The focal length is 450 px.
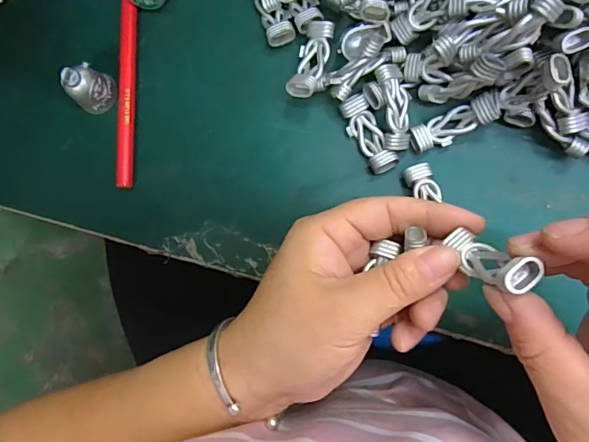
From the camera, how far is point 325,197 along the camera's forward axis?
260 mm

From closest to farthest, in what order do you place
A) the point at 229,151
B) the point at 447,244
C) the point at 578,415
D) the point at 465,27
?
the point at 578,415
the point at 447,244
the point at 465,27
the point at 229,151

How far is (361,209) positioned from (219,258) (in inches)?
3.85

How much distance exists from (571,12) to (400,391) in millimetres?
254

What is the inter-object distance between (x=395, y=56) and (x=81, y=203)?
203mm

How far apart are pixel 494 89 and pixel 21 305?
1.20m

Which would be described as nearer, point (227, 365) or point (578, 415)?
point (578, 415)

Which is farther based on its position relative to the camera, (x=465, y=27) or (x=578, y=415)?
(x=465, y=27)

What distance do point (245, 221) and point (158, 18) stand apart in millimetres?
133

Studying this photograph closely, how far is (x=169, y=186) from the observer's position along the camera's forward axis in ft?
0.88

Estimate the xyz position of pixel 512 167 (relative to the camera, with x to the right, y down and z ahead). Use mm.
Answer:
(119, -30, 249)

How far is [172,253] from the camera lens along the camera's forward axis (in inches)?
10.46

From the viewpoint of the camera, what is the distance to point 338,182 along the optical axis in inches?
10.17

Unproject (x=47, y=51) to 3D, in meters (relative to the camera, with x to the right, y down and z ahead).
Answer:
(-0.153, -0.105, 0.269)

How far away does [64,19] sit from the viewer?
268 millimetres

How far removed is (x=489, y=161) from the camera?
0.25 metres

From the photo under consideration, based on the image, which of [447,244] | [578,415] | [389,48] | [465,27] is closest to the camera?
[578,415]

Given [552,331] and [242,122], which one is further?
[242,122]

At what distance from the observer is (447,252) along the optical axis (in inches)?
7.60

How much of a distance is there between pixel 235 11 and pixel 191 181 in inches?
4.12

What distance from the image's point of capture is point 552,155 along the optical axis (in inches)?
9.79

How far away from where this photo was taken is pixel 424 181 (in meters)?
0.24

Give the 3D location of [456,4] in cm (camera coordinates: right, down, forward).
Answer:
(7.8, -10.5, 21.6)
